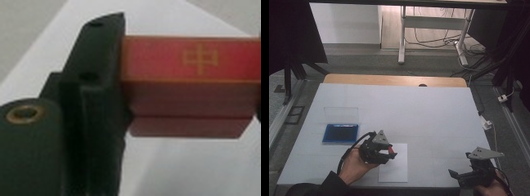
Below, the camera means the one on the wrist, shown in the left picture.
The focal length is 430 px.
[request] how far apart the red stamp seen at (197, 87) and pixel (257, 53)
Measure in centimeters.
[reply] Around 1.7 cm.
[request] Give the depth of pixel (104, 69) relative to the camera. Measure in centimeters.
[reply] Approximately 8.6 cm.
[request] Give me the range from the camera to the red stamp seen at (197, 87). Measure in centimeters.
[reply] Roughly 9.8 cm from the viewpoint.
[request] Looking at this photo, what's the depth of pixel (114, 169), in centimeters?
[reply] Estimated at 8.9 cm.
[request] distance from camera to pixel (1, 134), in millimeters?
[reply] About 73 mm from the camera.
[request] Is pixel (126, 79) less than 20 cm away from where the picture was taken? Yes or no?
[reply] Yes
